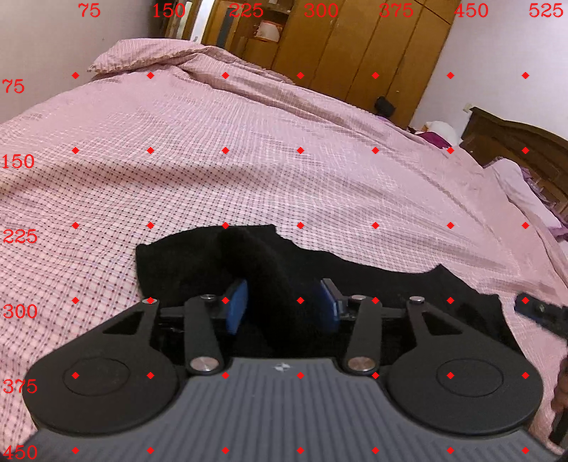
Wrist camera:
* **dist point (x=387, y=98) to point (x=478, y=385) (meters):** 3.193
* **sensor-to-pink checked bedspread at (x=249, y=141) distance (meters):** 0.428
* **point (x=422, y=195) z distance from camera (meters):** 0.574
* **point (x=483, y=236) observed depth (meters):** 0.537
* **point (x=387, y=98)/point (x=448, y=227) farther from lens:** point (x=387, y=98)
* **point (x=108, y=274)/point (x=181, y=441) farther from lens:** point (x=108, y=274)
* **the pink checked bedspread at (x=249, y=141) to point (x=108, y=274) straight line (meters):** 0.325
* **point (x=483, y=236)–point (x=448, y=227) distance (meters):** 0.178
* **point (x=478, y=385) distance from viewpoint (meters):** 0.044
